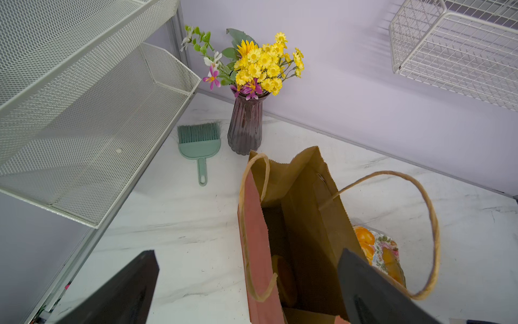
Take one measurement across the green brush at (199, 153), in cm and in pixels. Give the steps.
True size ≈ 18.8 cm
Opposite edges: (198, 124), (202, 185)
Size in pixels = √((202 - 198)² + (185 - 124)²) = 61 px
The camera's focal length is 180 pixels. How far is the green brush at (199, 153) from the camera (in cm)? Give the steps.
Distance from the camera = focal length × true size / size in pixels = 180 × 18.8 / 61 = 55.5 cm
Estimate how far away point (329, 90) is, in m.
0.527
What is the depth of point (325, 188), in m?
0.251
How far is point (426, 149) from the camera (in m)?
0.573
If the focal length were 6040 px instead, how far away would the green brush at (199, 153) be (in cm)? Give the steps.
Distance from the camera = focal length × true size / size in pixels = 6040 × 18.8 / 61 = 1861.5 cm
